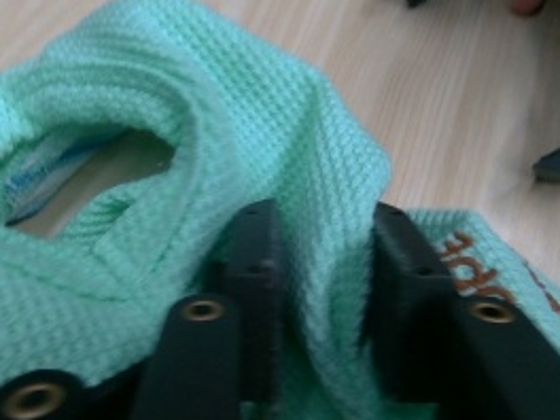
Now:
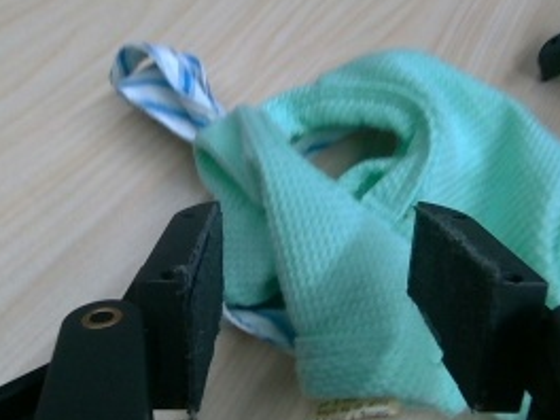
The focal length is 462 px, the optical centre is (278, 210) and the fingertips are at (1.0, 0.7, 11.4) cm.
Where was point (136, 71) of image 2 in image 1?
out of view
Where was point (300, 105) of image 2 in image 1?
[20, 93]
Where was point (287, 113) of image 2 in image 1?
[5, 106]
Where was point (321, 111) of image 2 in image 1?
[48, 104]
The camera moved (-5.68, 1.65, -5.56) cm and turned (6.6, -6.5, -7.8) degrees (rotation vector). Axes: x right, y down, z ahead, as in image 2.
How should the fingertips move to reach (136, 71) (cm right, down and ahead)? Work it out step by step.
Match in image 1: out of view, so can't triangulate
Depth by eye ≈ 19.8 cm
Right of the camera = (x − centre x) × depth ÷ focal length = (136 − 278) × 19.8 ÷ 462 = -6.1 cm
Down from the camera = (y − centre y) × depth ÷ focal length = (71 − 210) × 19.8 ÷ 462 = -6.0 cm
From the fingertips = (right, down, depth) − fingertips = (-6.1, -6.0, 19.8) − (1.0, 0.7, 11.4) = (-7.1, -6.7, 8.4) cm
If I closed now, would that point be between the fingertips? no
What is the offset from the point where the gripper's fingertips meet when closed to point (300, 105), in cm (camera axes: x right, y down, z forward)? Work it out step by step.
Match in image 1: (20, 93)
Lens distortion: small
Corrected for the turn = (20, 93) rotated by (-6.6, 6.5, 7.8) degrees = (103, 125)
Parallax in x = 103 − 300 = -197 px
Pixels from centre = 103 − 278 = -175 px
Depth = (focal length × move right − pixels from centre × move ahead) ÷ parallax = (462 × (-5.68) − (-175) × (-5.56)) ÷ (-197) = (-2624.16 − 973) ÷ (-197) = -3597.16 ÷ (-197) = 18.3 cm
Right of the camera = (x − centre x) × depth ÷ focal length = (300 − 278) × 18.3 ÷ 462 = 0.9 cm
Down from the camera = (y − centre y) × depth ÷ focal length = (105 − 210) × 18.3 ÷ 462 = -4.2 cm
From the fingertips = (right, down, depth) − fingertips = (0.9, -4.2, 18.3) − (1.0, 0.7, 11.4) = (-0.1, -4.9, 6.9) cm
If I closed now, would that point be between the fingertips? no
